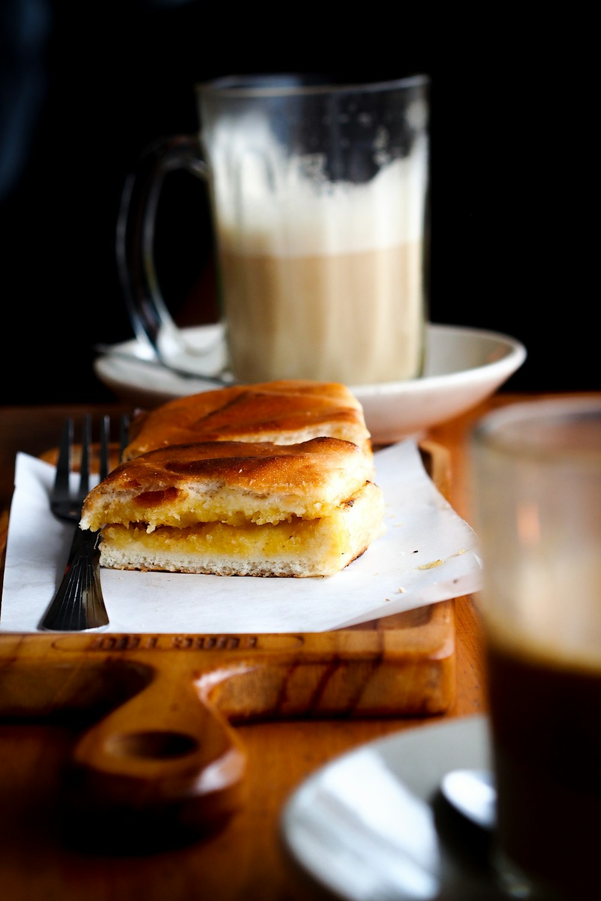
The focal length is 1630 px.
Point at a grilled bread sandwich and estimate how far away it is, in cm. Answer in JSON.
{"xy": [243, 487], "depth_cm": 43.8}
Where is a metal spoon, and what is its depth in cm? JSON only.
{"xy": [161, 366], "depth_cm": 61.0}
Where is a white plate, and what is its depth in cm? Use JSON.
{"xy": [382, 404], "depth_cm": 54.8}
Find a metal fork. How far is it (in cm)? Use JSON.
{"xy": [84, 544], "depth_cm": 44.8}
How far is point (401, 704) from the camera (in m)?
0.371
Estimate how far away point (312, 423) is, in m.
0.494
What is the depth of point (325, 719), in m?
0.371
